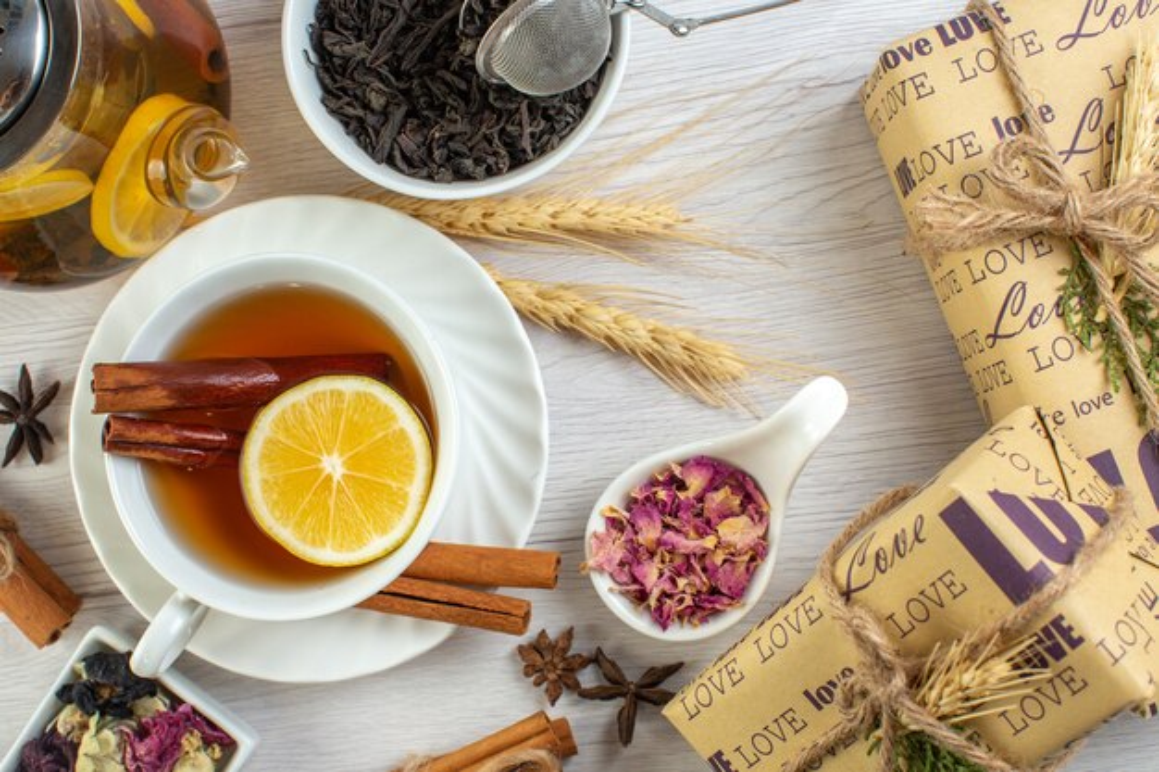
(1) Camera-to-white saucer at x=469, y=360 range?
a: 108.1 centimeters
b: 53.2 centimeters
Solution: b: 53.2 centimeters
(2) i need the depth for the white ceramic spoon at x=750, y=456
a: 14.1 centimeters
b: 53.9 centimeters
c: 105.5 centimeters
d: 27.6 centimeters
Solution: b: 53.9 centimeters
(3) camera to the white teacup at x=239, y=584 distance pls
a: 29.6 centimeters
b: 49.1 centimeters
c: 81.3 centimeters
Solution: b: 49.1 centimeters
